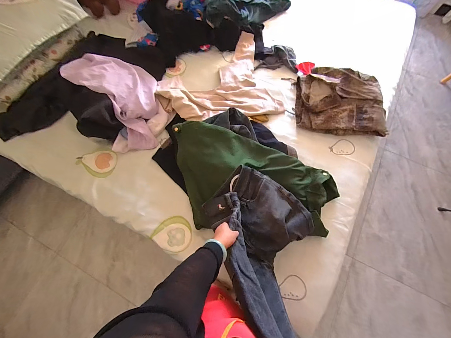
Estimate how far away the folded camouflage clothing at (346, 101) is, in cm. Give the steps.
Edges: (294, 110), (385, 110)
Actual size ≈ 42.3 cm
Size in the image = 385 - 294 = 91 px
Focal length ≈ 200 px
Depth = focal length × actual size / size in the image = 200 × 42.3 / 91 = 93.0 cm
